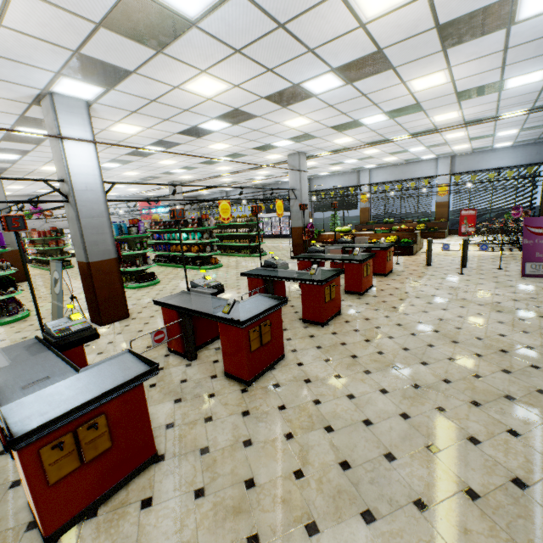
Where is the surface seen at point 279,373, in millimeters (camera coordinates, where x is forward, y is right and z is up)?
(4031, 120, -1518)

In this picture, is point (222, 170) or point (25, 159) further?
point (222, 170)

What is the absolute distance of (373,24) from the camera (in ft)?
13.5

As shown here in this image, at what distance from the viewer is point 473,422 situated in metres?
2.90

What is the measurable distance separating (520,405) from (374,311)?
10.2 ft

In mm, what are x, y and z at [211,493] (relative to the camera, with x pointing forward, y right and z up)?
(2359, -520, -1928)

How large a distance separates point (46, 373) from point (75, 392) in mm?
575

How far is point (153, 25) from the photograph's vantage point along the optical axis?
3.77m

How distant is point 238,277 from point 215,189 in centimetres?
1892

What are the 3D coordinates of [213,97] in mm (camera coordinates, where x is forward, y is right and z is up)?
(6180, -1323, 3969)

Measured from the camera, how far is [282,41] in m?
4.35

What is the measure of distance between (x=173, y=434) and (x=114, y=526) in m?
0.91

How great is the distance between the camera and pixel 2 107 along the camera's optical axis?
19.3ft

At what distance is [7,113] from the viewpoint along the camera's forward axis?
6.20m

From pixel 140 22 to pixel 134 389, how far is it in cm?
468

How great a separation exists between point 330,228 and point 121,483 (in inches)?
858

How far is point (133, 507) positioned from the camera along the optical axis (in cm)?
229

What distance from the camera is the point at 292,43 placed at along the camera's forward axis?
4434 millimetres

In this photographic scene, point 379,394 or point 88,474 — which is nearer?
point 88,474

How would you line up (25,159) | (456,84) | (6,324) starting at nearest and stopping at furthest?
(456,84) → (6,324) → (25,159)

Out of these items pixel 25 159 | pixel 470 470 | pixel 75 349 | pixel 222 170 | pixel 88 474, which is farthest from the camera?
pixel 222 170

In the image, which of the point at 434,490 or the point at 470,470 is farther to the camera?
the point at 470,470

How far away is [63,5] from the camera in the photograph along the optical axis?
10.9 feet
